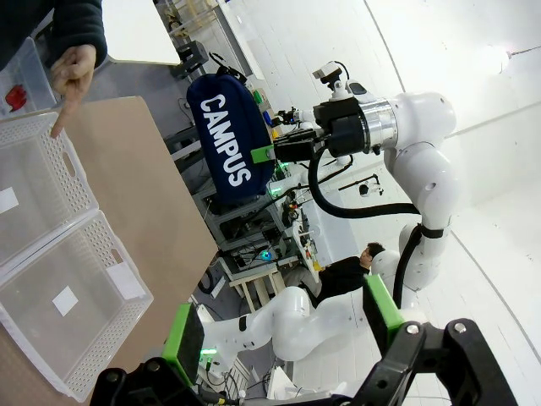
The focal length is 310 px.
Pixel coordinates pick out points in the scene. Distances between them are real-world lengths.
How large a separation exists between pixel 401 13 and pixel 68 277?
443.9cm

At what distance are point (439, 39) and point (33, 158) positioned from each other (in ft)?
14.868

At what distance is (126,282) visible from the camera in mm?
570

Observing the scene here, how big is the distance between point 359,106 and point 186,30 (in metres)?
3.873

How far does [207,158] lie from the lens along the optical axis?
0.461m

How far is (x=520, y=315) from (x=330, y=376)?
198.4 cm

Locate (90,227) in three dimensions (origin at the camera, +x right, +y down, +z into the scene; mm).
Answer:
(-362, 40, 534)

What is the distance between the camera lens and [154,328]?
2.101 ft

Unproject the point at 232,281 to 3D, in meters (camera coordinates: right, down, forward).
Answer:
(-0.372, 0.673, 2.750)

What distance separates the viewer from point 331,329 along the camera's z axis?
2.565 feet

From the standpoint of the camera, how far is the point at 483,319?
232.0 cm

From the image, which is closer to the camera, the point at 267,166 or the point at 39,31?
the point at 267,166

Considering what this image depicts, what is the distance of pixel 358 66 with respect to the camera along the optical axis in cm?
367.2

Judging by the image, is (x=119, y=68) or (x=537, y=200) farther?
(x=537, y=200)

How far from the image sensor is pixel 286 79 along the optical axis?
12.722 feet

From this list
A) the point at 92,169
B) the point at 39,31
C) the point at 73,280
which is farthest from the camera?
the point at 39,31

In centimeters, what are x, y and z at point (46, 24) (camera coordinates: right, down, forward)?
(-154.5, -125.3, 138.9)

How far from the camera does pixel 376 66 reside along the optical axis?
363.8 cm

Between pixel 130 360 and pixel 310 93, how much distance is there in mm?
3932

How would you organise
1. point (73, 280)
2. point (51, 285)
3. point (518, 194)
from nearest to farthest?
point (51, 285) → point (73, 280) → point (518, 194)

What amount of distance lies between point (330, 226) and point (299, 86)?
7.638ft

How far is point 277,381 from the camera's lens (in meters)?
1.142

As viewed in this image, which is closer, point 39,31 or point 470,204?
point 39,31
